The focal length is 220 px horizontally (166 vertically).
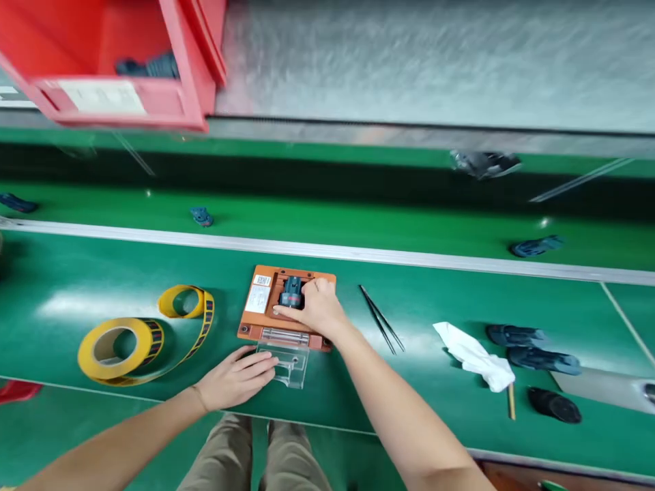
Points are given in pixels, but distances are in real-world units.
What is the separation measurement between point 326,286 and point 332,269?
0.10 m

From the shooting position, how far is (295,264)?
1.657ft

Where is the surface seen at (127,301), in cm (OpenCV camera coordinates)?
(-45.1, 17.4, 39.9)

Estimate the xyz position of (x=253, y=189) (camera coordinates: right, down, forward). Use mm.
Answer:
(-397, -404, 1102)

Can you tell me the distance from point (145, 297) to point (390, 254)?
1.909 feet

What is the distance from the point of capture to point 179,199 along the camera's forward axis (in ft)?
3.30

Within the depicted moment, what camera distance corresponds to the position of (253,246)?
0.50 m

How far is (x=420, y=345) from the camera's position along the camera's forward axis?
20.15 inches

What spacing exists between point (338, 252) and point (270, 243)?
0.17 metres

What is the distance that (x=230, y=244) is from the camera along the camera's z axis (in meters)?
0.48

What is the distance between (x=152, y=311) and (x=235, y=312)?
0.19 metres

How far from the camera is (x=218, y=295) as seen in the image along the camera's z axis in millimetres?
452

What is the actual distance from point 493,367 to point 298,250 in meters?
0.46

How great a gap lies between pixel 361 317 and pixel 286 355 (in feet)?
0.63

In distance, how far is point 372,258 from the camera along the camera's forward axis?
538mm

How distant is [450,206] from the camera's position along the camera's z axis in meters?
1.33

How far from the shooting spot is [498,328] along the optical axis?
53.3 centimetres

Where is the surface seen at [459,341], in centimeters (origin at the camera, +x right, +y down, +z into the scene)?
(24.7, 25.0, 51.8)
